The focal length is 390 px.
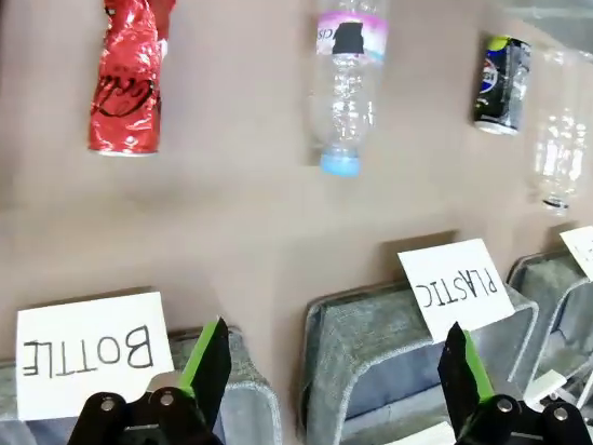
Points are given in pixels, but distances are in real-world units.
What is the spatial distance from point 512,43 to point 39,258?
1.640 ft

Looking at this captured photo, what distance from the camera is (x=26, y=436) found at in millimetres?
287

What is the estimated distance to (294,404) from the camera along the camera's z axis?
1.408ft

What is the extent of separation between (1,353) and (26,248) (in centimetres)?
11.0

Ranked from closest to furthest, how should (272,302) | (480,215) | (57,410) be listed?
(57,410), (272,302), (480,215)

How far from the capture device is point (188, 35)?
0.271 metres

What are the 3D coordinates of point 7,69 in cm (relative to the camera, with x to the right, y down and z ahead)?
(-21.5, -11.6, 21.9)

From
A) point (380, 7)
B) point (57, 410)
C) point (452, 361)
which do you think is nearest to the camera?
point (452, 361)

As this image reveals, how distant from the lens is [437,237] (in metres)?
0.441

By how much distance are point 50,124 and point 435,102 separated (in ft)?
1.182

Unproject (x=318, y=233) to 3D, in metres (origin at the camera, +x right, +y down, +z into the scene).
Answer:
(0.020, 0.011, 0.371)

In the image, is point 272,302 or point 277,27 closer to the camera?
point 277,27

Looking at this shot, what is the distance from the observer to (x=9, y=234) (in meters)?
0.254

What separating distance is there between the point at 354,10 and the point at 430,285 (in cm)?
26.1

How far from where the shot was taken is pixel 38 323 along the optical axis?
26.3cm

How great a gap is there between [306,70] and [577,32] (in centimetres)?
246.0

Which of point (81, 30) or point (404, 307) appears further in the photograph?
point (404, 307)

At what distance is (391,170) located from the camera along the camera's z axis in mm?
384

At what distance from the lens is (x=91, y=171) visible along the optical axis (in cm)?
27.1

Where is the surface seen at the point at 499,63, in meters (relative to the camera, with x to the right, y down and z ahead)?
(0.220, -0.177, 0.365)

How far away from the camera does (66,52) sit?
0.774 feet

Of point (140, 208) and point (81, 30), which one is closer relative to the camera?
point (81, 30)

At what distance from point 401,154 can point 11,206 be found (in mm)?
359
